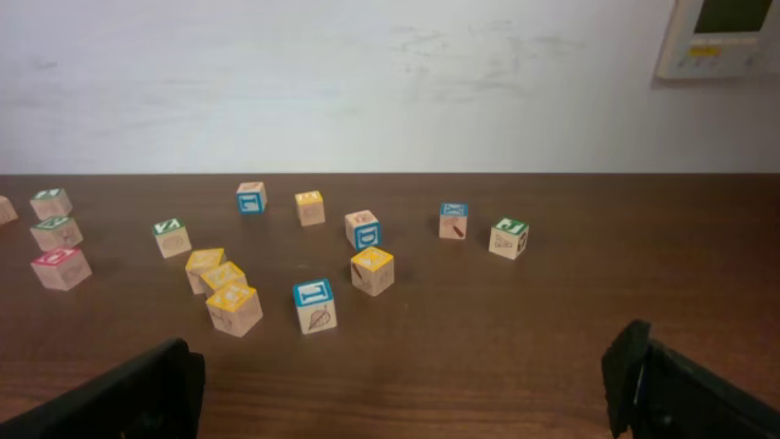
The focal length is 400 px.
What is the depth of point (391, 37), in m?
0.530
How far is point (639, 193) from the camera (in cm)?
54.4
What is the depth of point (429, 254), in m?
0.429
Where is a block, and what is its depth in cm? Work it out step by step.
Position in the image: (61, 267)
Endpoints: (51, 250), (72, 285)
Size in the image = sqrt((72 - 51)^2 + (285 - 250)^2) = 41 px
True size ≈ 4.2 cm
Distance = focal length * true size / size in the image = 400 * 4.2 / 41 = 41.0 cm
